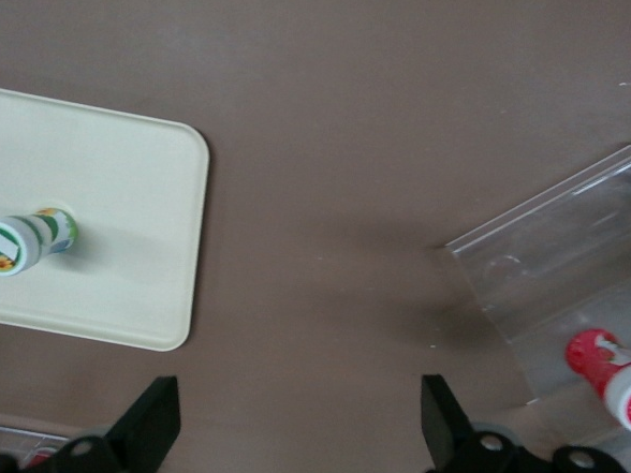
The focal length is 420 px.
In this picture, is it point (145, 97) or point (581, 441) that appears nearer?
point (145, 97)

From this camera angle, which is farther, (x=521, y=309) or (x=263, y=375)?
(x=263, y=375)

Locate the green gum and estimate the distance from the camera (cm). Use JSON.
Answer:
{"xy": [21, 242], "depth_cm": 39.4}

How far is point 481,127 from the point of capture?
431mm

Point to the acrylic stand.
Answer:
[581, 247]

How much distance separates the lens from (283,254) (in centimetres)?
47.5

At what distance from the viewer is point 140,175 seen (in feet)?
1.502

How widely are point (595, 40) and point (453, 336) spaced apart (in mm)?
350

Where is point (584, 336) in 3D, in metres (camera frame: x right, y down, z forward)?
(0.253, 0.094, 0.379)

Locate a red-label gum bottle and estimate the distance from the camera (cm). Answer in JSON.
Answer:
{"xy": [621, 372], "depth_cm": 32.0}

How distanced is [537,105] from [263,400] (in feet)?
1.532

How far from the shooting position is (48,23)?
1.395 ft

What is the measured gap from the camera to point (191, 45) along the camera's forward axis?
0.424m

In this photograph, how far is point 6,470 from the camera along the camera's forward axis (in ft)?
0.304

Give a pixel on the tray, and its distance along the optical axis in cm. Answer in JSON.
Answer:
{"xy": [129, 192], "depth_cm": 46.3}

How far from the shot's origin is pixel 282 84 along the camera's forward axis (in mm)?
430

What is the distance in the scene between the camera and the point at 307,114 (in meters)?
0.436

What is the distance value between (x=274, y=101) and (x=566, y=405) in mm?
510

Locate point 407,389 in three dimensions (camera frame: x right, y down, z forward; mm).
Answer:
(115, 192, 511)

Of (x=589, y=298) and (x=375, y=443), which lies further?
(x=375, y=443)

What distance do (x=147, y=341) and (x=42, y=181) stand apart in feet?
0.712
